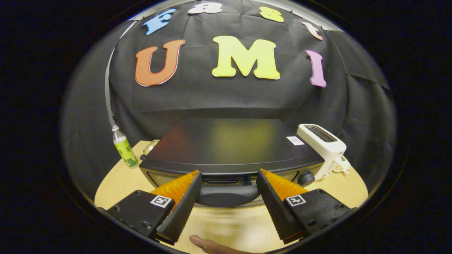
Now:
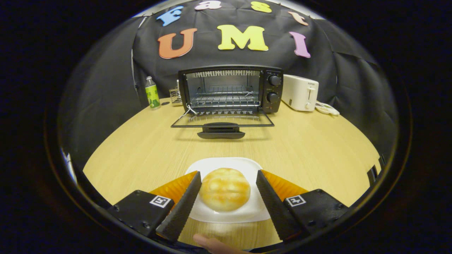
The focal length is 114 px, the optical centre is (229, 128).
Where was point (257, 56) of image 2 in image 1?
[265, 88]
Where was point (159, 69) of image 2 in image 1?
[135, 101]
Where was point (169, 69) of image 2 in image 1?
[147, 103]
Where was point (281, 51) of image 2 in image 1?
[295, 80]
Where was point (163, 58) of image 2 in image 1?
[139, 84]
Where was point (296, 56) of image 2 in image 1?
[312, 86]
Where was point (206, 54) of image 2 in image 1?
[194, 83]
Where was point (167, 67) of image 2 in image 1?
[145, 99]
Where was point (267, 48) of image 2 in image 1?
[278, 76]
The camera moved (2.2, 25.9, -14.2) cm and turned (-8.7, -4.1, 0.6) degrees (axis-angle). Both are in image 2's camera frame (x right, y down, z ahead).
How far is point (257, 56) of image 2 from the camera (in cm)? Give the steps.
In image 1: (265, 88)
Lens distortion: too large to triangulate
Estimated depth: about 59.3 cm
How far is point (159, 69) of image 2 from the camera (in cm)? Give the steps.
In image 1: (135, 101)
Lens distortion: too large to triangulate
Estimated depth: about 59.2 cm
